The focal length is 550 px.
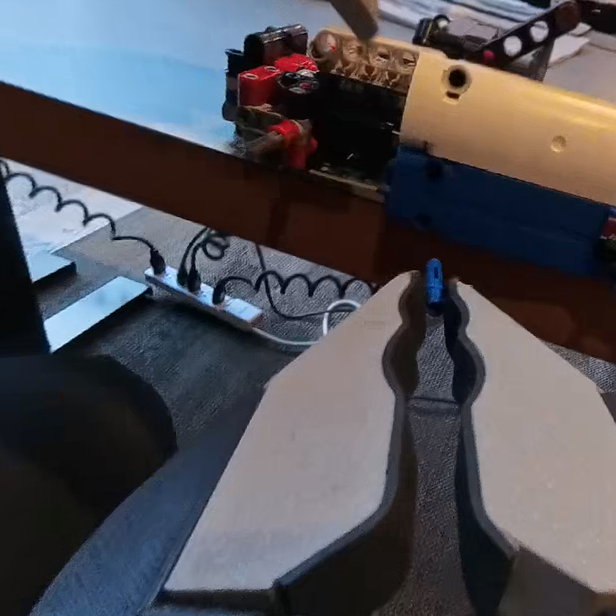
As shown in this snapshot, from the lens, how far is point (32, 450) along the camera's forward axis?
0.254 metres

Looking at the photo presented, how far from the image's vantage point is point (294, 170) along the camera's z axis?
19.6 cm

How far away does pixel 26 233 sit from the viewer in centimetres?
145.2

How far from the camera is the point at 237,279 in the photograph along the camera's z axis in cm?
129.2

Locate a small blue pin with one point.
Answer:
[434,280]

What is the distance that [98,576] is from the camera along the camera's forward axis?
0.071m

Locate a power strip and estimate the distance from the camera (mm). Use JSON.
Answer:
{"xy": [207, 294], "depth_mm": 1233}

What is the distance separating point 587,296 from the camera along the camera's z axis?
16.4 cm

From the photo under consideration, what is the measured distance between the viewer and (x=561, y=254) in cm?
15.2

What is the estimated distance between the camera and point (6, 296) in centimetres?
100.0
